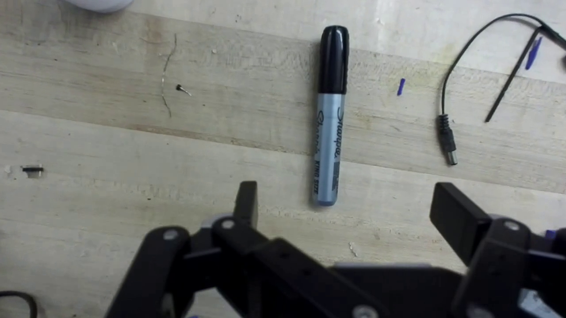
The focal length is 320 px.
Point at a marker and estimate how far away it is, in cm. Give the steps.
Position in the image: (330, 116)
Endpoints: (326, 206), (335, 25)
Size in the image = sqrt((335 - 326)^2 + (206 - 25)^2) = 181 px
Real size ≈ 13.8 cm
Distance = focal length * real size / size in the image = 320 * 13.8 / 181 = 24.4 cm
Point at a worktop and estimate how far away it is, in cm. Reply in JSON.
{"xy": [242, 110], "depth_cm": 26.7}
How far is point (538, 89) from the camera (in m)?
0.27
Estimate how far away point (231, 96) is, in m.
0.27
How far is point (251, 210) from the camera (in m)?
0.13
